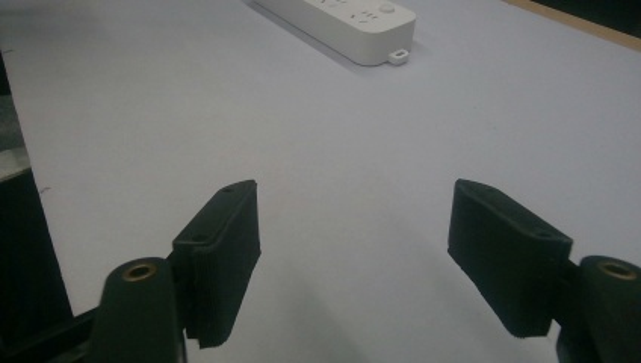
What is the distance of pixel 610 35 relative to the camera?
387mm

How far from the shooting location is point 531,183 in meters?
0.206

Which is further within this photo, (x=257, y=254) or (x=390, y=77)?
(x=390, y=77)

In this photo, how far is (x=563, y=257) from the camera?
2.68 inches

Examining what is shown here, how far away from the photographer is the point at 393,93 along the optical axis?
10.51 inches

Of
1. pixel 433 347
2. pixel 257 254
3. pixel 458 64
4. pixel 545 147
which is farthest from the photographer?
pixel 458 64

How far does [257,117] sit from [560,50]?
309mm

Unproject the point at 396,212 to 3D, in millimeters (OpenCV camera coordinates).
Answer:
(44, 18, 188)

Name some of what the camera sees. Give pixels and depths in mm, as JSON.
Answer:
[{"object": "power strip", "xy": [340, 21], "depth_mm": 284}]

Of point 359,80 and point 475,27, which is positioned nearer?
point 359,80

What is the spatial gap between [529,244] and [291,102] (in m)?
0.210

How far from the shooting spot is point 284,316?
0.147 meters

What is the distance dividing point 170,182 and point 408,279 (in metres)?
0.146

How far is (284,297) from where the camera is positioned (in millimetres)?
153

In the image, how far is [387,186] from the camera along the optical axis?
0.201 m

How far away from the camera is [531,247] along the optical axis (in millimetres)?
70

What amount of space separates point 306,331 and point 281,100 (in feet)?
0.562

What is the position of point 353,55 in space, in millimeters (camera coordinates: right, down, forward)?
(29, -111, 291)
